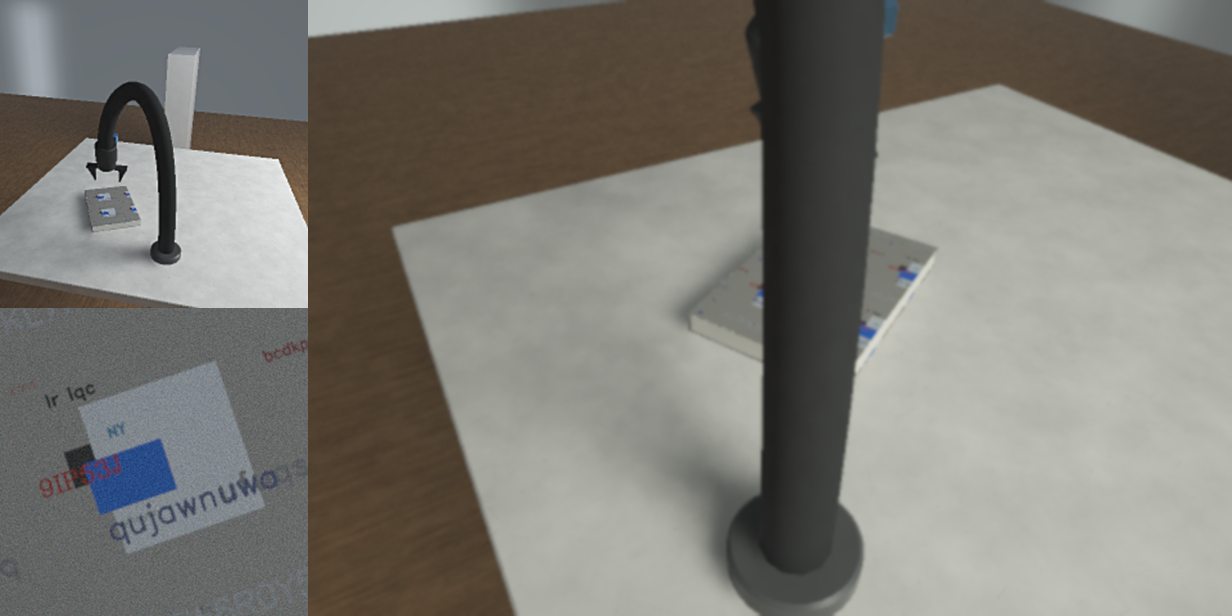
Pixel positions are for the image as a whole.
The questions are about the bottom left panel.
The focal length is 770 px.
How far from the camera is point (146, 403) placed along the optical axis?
0.236 m

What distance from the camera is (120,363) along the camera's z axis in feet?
0.784

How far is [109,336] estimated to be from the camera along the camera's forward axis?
0.240 metres

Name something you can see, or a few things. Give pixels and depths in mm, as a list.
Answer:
- book [252,507]: 227 mm

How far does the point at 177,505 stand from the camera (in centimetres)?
23.1

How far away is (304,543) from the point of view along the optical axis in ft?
0.731
